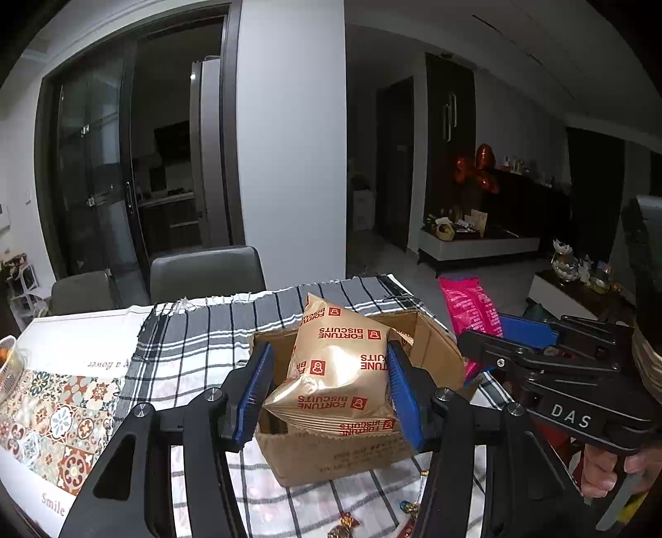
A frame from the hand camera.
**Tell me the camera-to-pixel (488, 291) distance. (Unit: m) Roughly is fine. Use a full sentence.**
In camera coordinates, pixel (488, 291) has a depth of 2.0 m.

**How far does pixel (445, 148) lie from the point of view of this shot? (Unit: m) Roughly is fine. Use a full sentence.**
Pixel (445, 148) appears at a camera distance of 2.1 m.

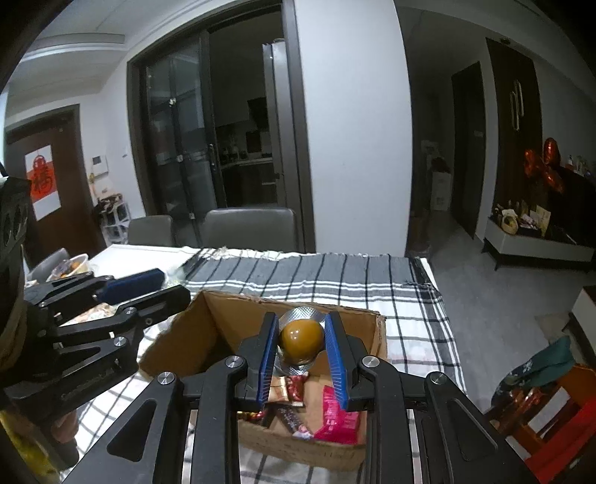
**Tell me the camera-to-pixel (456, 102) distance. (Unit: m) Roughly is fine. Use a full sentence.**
In camera coordinates, pixel (456, 102) has a depth of 2.0 m.

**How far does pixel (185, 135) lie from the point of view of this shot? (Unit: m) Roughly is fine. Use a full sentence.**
Pixel (185, 135) appears at a camera distance of 1.4 m.

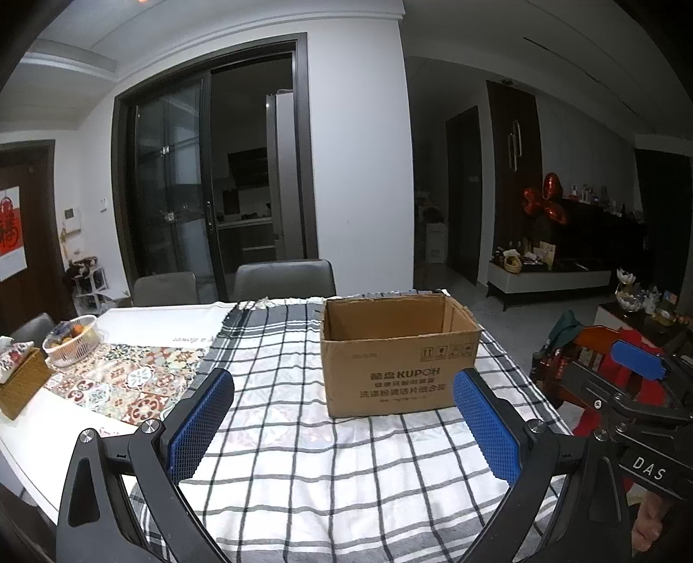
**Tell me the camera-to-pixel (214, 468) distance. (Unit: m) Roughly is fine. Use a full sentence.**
In camera coordinates, pixel (214, 468) has a depth of 0.3 m.

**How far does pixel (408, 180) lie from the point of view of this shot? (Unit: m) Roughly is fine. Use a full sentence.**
Pixel (408, 180) appears at a camera distance of 1.4 m.

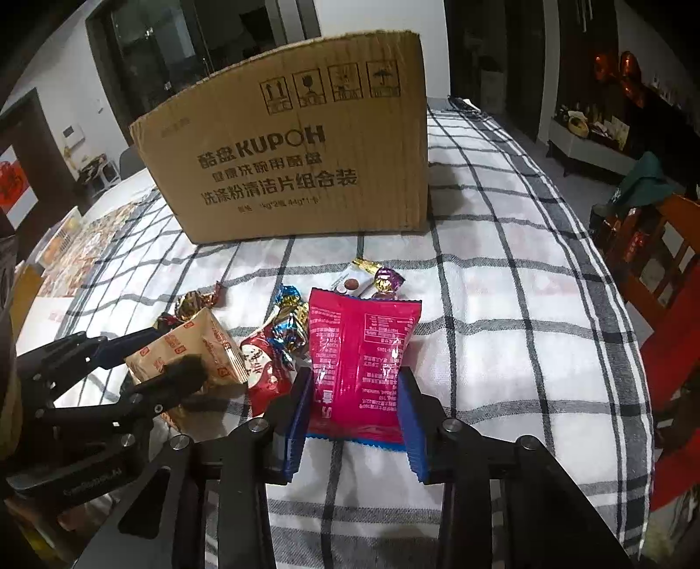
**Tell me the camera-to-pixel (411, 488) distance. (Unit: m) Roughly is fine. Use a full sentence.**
In camera coordinates, pixel (411, 488) has a depth of 0.1 m.

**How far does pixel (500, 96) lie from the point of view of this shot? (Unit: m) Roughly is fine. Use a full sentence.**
Pixel (500, 96) appears at a camera distance of 2.1 m.

